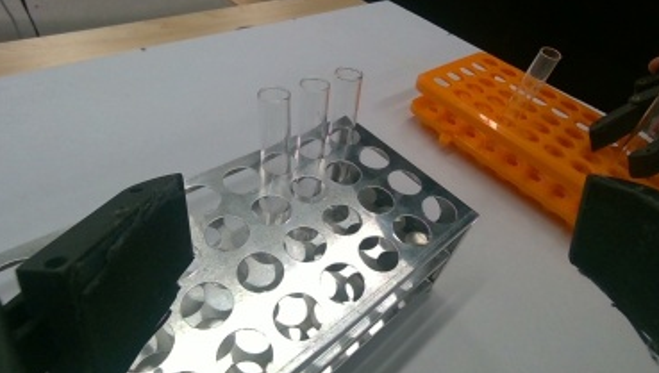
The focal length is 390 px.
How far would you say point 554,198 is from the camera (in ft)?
0.995

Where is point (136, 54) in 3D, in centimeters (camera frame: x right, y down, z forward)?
(-19.4, -13.3, 39.0)

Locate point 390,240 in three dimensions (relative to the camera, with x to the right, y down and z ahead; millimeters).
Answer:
(28, 25, 179)

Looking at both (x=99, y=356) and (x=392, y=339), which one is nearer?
(x=99, y=356)

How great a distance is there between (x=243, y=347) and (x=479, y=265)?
0.191 meters

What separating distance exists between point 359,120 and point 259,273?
9.58 inches

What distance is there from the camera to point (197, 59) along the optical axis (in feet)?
1.319

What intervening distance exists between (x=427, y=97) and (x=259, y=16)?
1.029 feet

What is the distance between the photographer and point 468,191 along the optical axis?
323mm

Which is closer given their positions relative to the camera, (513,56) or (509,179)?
(509,179)

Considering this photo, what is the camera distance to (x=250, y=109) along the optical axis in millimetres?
356

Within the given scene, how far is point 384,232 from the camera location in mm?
181

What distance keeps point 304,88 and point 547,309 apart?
0.700ft

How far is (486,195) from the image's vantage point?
32.3 centimetres

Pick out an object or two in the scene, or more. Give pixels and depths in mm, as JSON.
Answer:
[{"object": "metal rack", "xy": [318, 261], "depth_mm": 164}]

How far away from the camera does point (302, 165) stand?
20.5 cm

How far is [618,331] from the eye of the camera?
25.0 centimetres

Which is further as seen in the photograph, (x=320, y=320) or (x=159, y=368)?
(x=320, y=320)
